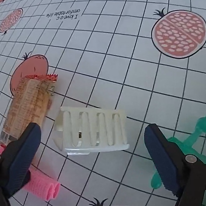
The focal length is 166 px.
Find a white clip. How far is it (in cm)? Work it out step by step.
Location: (92, 132)
Edges: (91, 107), (91, 152)
Apparent size = 152 - 107 = 45 px
True size ≈ 3.1 cm
Depth = focal length · true size / apparent size = 166 · 3.1 / 45 = 11.4 cm
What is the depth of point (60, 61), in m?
0.202
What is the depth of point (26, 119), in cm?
15.7
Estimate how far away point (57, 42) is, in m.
0.218
